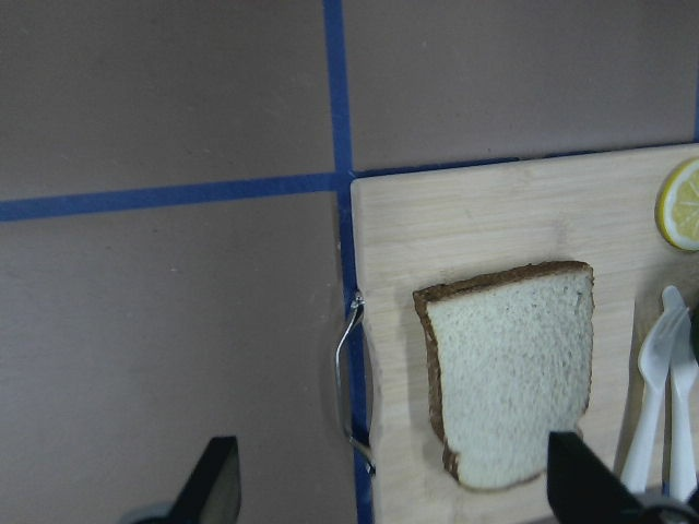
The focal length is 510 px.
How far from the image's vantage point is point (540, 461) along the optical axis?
32.2cm

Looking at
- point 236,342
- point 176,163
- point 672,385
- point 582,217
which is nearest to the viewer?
point 176,163

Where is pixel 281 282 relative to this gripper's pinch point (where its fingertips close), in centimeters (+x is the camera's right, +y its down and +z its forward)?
(-5.0, -4.7, 11.9)

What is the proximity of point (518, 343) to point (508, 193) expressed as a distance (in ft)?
0.289

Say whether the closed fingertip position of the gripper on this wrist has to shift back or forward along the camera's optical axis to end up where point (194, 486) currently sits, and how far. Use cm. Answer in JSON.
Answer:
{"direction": "back", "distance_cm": 4.3}

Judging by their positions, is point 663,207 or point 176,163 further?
point 663,207

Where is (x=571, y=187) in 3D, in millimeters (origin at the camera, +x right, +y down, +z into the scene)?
(129, -44, 298)

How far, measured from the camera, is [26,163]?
238mm

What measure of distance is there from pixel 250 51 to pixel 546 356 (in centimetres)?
23.9

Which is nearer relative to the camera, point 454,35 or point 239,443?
point 454,35

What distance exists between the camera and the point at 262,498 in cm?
30.4

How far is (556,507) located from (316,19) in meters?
0.233

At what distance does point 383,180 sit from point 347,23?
8.1 cm

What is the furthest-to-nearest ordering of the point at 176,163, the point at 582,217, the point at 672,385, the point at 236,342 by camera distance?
the point at 672,385 > the point at 582,217 > the point at 236,342 > the point at 176,163

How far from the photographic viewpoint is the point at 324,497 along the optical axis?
31.4 cm

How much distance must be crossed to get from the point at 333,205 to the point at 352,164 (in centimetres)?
2.4

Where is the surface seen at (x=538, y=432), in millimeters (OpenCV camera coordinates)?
(117, 107, 317)

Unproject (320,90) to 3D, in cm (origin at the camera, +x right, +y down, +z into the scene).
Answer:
(-1.6, -8.9, 26.2)

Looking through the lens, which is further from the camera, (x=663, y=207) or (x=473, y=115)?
(x=663, y=207)

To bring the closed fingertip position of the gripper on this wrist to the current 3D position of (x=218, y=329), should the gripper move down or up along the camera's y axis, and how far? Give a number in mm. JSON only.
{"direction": "up", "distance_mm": 21}

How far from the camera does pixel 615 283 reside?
1.051ft

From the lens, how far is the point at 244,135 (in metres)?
0.258

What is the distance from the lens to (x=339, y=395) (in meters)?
0.301

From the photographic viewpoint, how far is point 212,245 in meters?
0.266

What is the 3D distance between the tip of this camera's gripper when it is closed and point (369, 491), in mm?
183

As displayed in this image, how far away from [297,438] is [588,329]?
18.6 centimetres

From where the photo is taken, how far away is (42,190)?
24.2cm
